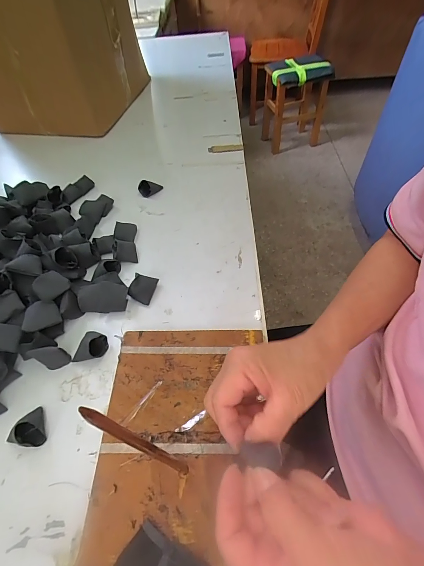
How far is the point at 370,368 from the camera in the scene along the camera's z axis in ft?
1.01

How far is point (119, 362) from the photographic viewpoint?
0.37 meters

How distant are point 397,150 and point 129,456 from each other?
1.29 metres

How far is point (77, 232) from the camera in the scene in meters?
0.47

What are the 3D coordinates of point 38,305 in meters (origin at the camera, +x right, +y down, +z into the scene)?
(-0.221, 0.029, 0.386)

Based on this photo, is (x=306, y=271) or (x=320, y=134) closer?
(x=306, y=271)

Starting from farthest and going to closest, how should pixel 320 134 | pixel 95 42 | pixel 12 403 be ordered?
1. pixel 320 134
2. pixel 95 42
3. pixel 12 403

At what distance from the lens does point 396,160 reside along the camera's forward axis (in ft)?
3.69

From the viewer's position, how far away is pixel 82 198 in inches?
22.78

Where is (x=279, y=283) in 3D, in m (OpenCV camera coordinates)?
(0.306, 0.001, 1.382)

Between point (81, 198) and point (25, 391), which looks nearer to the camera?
point (25, 391)

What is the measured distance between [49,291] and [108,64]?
1.989ft

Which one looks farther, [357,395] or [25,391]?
[25,391]

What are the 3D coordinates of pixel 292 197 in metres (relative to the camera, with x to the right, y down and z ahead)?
(0.467, -0.494, 1.753)

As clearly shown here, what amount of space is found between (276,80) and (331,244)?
963mm

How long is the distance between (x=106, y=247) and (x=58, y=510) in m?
0.34

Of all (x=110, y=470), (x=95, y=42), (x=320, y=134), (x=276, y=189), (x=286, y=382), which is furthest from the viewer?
(x=320, y=134)

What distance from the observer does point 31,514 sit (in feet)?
0.96

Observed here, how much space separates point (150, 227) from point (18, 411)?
32.9cm

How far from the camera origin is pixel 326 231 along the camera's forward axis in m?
1.56

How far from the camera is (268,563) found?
16.8 cm

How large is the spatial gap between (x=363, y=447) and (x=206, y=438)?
6.16 inches

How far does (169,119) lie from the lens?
0.77m
